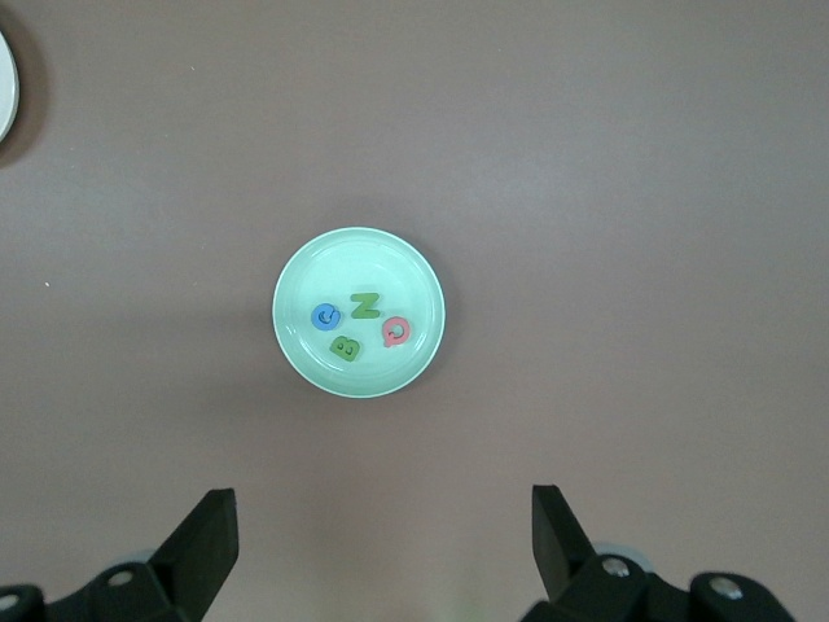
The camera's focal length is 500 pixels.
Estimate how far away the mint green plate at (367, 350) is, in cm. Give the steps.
Physical span ≈ 19.8 cm
Edge pixels: (273, 312), (444, 312)
Span in pixels = 444 − 273 = 171 px
Distance = focal length × physical span ÷ span in pixels = 500 × 19.8 ÷ 171 = 57.9 cm
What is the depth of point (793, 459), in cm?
61.5
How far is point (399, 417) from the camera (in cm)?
61.9
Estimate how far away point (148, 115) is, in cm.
57.0
